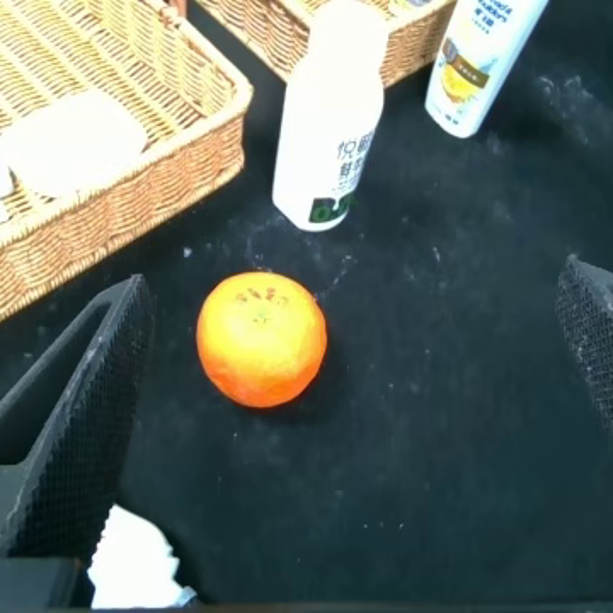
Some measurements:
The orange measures 6.8 centimetres across.
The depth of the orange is 28.0 centimetres.
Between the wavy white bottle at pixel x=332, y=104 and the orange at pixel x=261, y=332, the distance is 13.6 centimetres.
